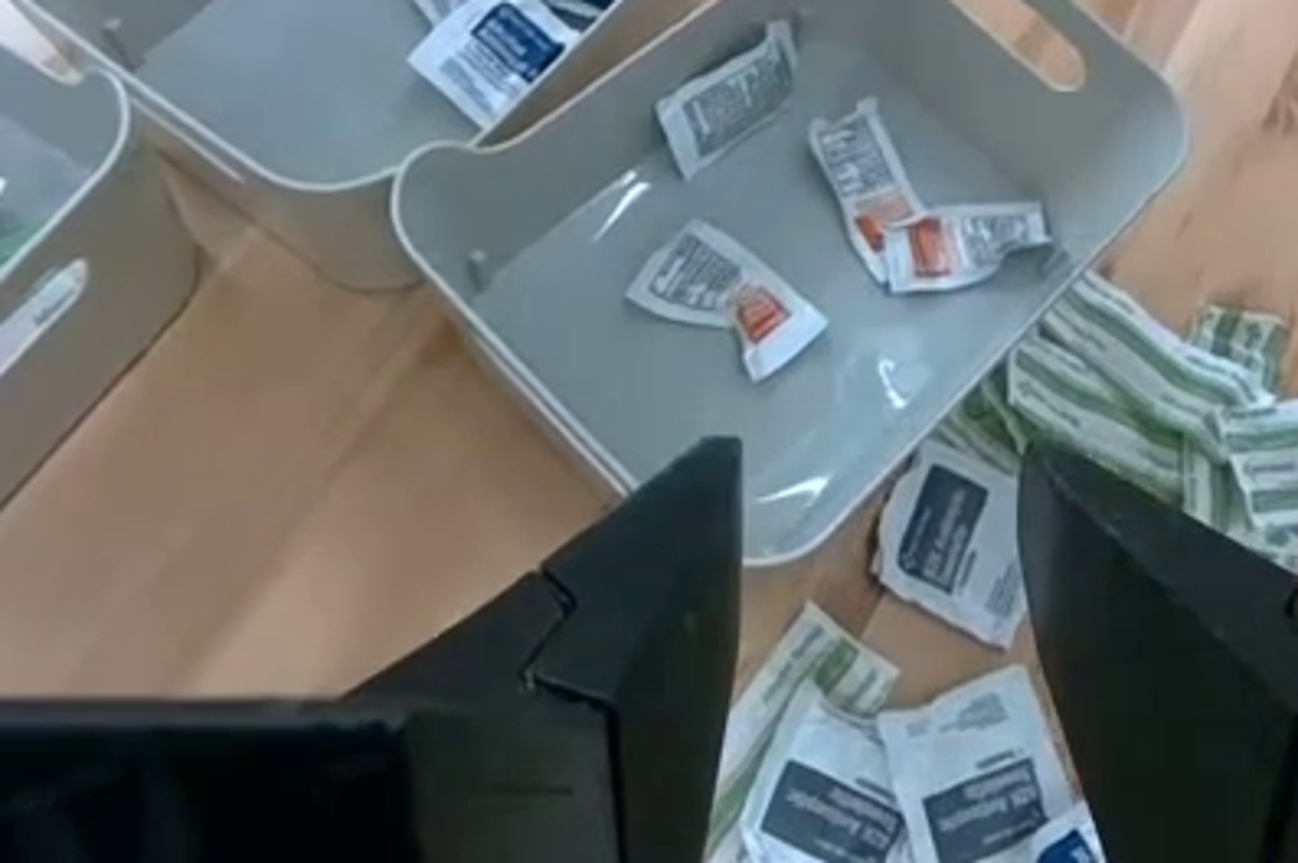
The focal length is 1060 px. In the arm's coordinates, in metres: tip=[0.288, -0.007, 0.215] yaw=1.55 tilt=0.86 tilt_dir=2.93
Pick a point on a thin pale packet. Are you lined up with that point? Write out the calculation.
Thin pale packet: at (949, 250)
Going straight down, the gripper lands at: (661, 739)
Error right in the picture ≈ 0.088 m
Error up in the picture ≈ 0.155 m
Picture right, in the arm's axes = (cos(yaw), sin(yaw)) = (cos(1.55), sin(1.55)) = (0.021, 1.000)
Picture up, in the arm's axes = (-sin(yaw), cos(yaw)) = (-1.000, 0.021)
Move = error right × picture right + error up × picture up = 0.088 × (0.021, 1.000) + 0.155 × (-1.000, 0.021) = (-0.153, 0.091) m
Goal = tip + move = (0.288, -0.007) + (-0.153, 0.091) = (0.135, 0.084) m
Distance to move = √((-0.153)² + 0.091²) = 0.178 m
Lined up (within 0.02 m)? 0.178 ≥ 0.02, so no
